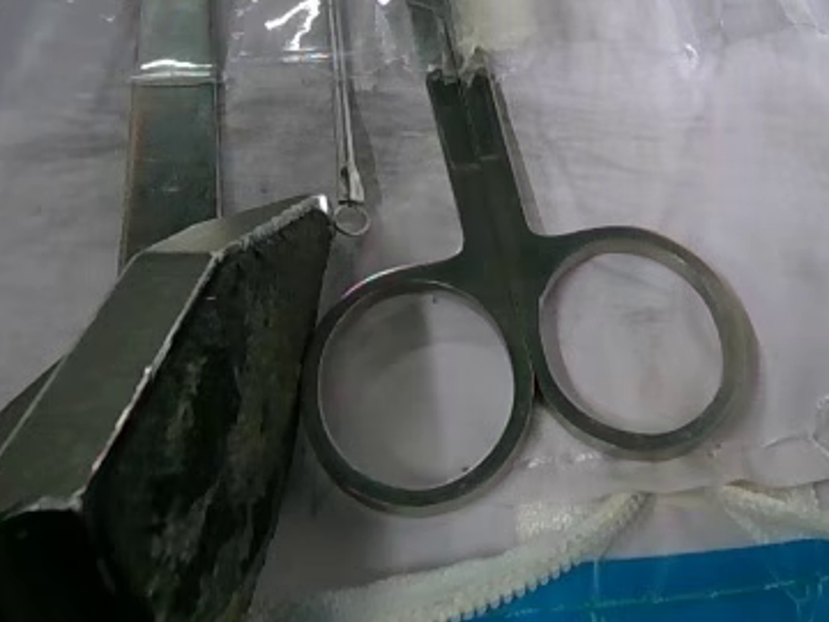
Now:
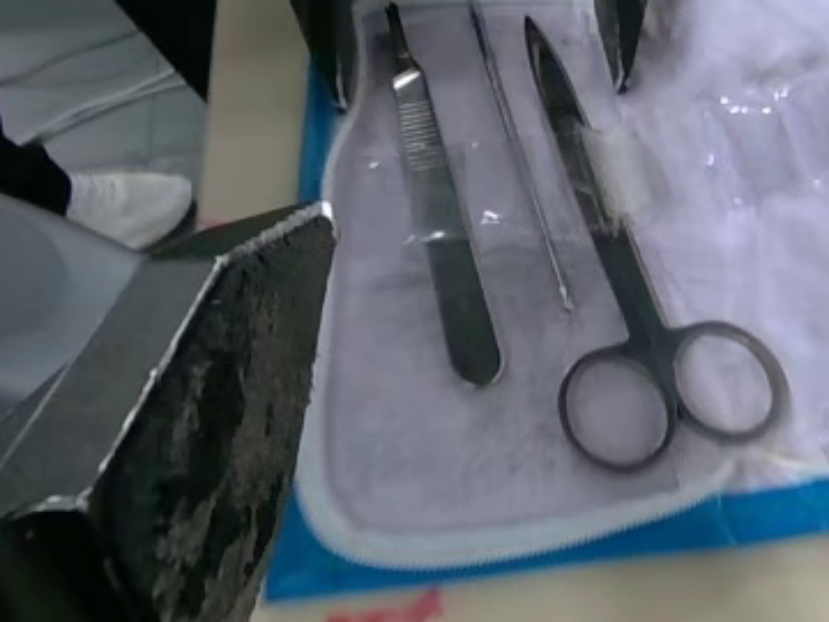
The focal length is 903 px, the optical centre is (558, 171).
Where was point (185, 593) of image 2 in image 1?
on the gripper
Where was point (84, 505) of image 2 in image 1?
on the gripper
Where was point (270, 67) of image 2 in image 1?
out of view
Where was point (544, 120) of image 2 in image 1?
out of view
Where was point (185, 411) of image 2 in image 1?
on the gripper
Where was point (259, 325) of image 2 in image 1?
on the gripper
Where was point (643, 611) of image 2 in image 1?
out of view
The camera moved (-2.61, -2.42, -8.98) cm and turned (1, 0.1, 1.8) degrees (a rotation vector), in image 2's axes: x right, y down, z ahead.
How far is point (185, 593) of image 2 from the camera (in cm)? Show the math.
Same point in image 1: it moves with the camera, so can't triangulate
Estimated depth ≈ 6.3 cm
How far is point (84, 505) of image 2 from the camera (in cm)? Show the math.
Same point in image 1: it moves with the camera, so can't triangulate
Estimated depth ≈ 5.3 cm
